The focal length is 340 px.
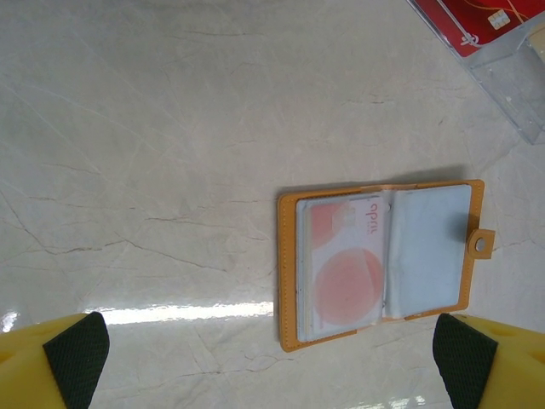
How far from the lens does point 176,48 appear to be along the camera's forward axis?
0.545 feet

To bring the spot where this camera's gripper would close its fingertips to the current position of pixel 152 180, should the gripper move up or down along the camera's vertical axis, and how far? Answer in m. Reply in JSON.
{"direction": "up", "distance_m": 0.048}

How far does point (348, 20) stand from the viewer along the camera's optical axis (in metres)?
0.196

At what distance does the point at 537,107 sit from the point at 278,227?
9.45 inches

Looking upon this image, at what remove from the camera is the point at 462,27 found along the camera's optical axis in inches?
8.41

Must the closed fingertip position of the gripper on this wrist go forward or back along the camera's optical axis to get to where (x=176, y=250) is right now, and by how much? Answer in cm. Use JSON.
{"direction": "forward", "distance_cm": 9.3}

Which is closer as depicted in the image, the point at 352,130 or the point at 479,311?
the point at 352,130

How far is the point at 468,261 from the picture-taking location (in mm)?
251

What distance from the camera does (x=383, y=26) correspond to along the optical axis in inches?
8.08

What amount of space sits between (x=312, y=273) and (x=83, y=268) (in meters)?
0.129

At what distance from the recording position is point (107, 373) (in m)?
0.180

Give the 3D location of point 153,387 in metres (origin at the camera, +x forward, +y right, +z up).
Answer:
(0.196, -0.067, -0.107)

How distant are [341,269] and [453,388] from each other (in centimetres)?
13.0

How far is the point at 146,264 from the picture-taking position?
7.13 inches

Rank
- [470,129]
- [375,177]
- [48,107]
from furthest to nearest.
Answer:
[470,129], [375,177], [48,107]

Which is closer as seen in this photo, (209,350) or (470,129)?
(209,350)

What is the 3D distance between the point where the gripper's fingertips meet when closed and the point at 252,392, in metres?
0.157

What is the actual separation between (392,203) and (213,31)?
0.151 metres

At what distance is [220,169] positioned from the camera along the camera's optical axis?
0.609 feet

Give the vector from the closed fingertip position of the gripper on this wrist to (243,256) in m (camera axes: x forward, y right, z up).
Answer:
(0.108, -0.015, 0.005)

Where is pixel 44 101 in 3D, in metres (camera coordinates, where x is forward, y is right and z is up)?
(0.151, -0.102, 0.047)

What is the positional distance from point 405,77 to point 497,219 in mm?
151

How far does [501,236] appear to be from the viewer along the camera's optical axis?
283mm

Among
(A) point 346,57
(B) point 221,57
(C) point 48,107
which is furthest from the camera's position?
(A) point 346,57

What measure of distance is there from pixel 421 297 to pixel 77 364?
0.749 feet

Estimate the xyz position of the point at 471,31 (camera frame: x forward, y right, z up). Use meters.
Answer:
(0.214, 0.132, 0.113)

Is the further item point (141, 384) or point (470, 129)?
point (470, 129)
